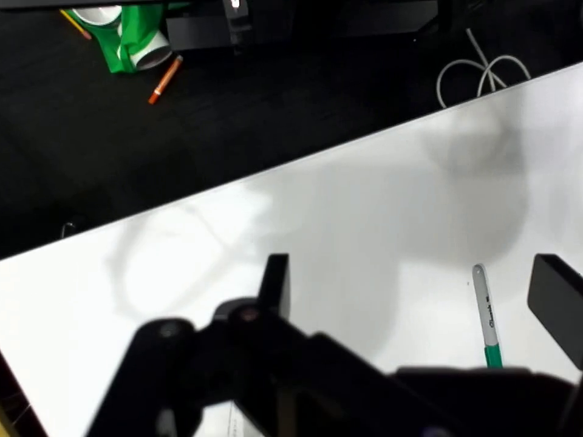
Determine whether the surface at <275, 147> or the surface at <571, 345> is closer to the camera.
the surface at <571, 345>
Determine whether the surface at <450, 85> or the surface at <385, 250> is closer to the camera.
the surface at <385, 250>
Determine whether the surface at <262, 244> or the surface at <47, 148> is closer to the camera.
the surface at <262, 244>
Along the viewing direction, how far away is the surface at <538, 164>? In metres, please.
0.411 m
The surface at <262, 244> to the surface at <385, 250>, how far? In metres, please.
0.119 m
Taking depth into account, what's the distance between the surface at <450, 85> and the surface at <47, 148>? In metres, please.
0.961 m
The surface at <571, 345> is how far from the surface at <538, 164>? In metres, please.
0.335 m
